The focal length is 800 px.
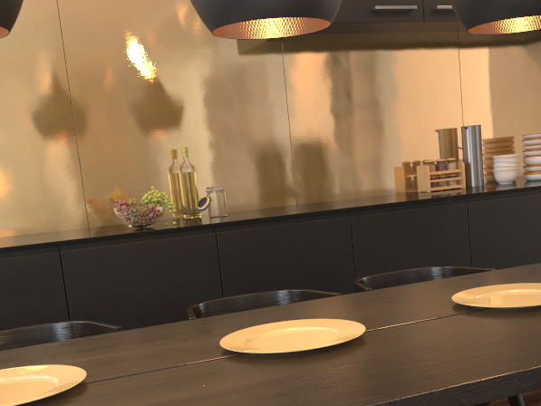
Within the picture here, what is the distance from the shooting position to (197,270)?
11.1 ft

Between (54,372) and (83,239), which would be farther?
(83,239)

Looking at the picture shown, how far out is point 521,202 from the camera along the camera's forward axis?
394cm

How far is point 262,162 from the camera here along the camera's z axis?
166 inches

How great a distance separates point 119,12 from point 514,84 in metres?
2.29

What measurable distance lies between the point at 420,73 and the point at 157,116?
4.94ft

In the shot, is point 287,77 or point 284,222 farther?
point 287,77

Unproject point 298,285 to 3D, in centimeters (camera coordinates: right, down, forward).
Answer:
(12, 37, 354)

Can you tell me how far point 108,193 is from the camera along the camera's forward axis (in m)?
3.96

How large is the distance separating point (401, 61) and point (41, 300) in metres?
2.38

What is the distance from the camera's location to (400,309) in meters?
2.20

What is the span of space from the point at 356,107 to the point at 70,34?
149 centimetres

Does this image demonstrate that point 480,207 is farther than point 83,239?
Yes

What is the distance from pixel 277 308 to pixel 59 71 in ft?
6.54

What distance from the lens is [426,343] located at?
1761 mm

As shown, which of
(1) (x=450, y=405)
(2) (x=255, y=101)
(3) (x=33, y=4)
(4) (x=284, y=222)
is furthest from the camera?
(2) (x=255, y=101)

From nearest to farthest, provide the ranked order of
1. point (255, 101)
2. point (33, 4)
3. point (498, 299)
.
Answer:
point (498, 299), point (33, 4), point (255, 101)

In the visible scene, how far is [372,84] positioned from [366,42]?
0.22m

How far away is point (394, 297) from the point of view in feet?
7.84

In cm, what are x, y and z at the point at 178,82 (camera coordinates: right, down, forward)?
(-45, -58, 407)

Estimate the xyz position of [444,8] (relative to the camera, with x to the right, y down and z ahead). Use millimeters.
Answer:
(852, -943, 3986)

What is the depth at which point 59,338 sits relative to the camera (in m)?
2.60

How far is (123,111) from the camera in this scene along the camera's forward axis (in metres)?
3.98
